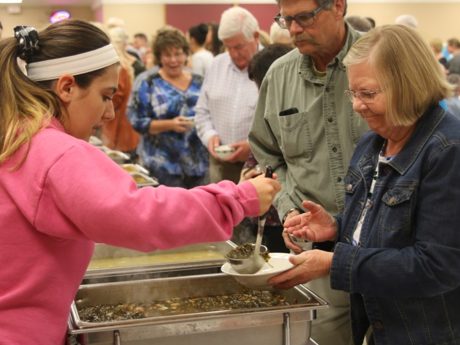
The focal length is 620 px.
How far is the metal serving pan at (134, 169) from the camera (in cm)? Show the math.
Edge pixels: (121, 167), (147, 170)
True span ≈ 15.2 cm
Span in pixels = √((147 - 121)² + (170 - 167)²) = 26 px
Distance = focal length × true span / span in pixels = 620 × 15.2 / 26 = 362.5 cm
